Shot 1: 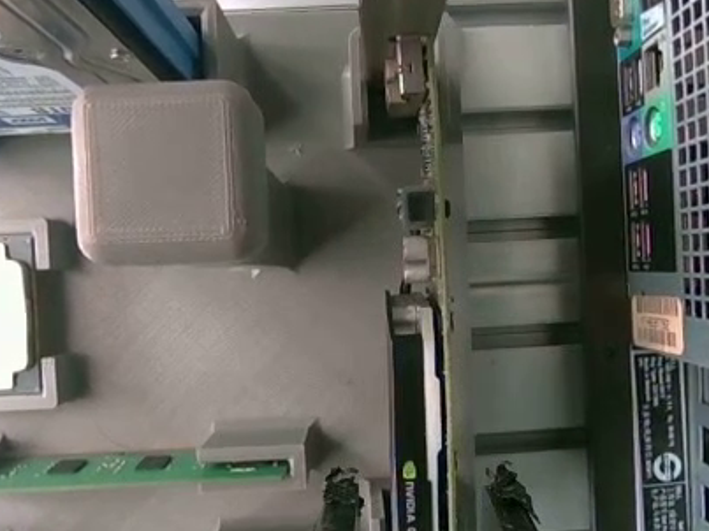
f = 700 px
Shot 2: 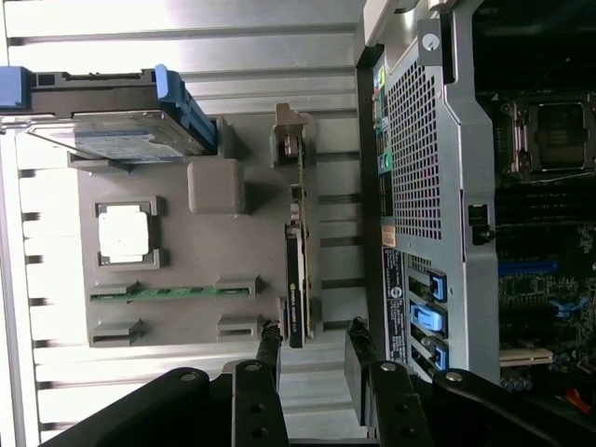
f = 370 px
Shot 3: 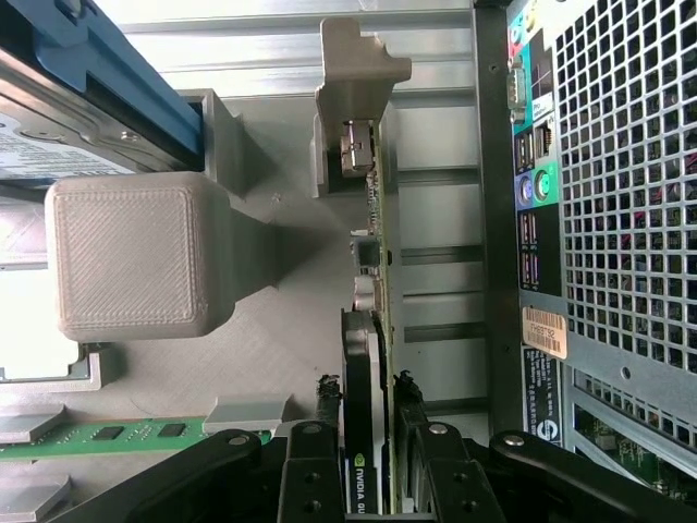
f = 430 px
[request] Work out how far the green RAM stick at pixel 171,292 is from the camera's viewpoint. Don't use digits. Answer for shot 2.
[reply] Thirty-two centimetres.
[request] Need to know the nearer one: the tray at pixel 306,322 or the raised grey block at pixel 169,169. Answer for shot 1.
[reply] The raised grey block.
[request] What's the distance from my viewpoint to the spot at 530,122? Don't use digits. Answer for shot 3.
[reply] Eighteen centimetres.
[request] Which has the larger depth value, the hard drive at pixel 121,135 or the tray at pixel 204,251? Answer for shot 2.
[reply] The tray.
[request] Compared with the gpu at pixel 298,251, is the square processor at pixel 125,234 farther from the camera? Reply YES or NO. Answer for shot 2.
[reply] YES.
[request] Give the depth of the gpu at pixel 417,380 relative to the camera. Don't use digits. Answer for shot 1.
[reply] Seventeen centimetres.
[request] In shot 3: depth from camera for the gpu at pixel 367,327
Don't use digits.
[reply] Fourteen centimetres.
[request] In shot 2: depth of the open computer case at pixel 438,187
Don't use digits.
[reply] Twenty centimetres.
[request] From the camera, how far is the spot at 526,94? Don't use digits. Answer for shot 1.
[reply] Twenty-six centimetres.
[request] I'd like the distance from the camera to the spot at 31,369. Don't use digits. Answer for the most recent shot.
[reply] Nineteen centimetres.
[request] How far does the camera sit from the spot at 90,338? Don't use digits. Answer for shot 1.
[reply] Twenty-five centimetres.
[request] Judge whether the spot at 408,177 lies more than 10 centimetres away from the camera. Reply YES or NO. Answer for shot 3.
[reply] YES.
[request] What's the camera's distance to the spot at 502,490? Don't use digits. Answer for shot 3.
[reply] Ten centimetres.
